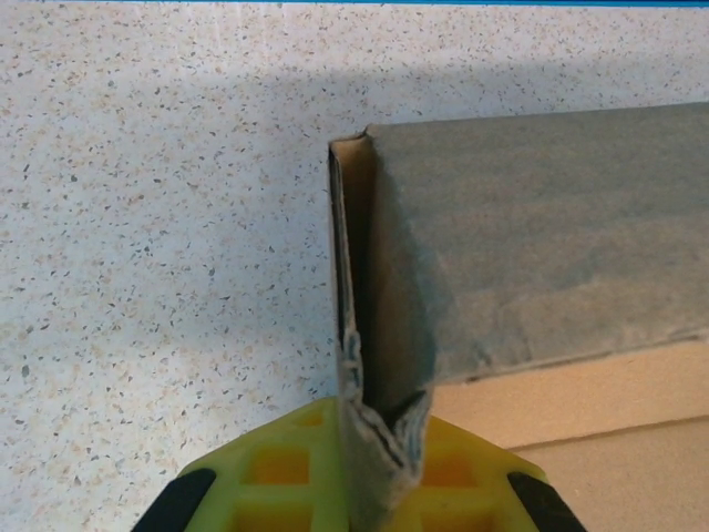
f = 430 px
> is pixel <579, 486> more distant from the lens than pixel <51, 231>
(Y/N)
N
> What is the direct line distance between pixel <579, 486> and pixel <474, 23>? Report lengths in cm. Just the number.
31.6
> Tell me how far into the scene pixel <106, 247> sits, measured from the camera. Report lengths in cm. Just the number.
22.7
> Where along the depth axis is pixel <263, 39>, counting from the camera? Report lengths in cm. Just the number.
29.5
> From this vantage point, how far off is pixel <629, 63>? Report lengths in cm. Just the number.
33.6
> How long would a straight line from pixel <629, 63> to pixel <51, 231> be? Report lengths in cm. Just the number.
41.7
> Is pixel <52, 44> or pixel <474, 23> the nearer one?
pixel <52, 44>
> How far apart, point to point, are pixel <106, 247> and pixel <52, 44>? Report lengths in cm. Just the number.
15.0
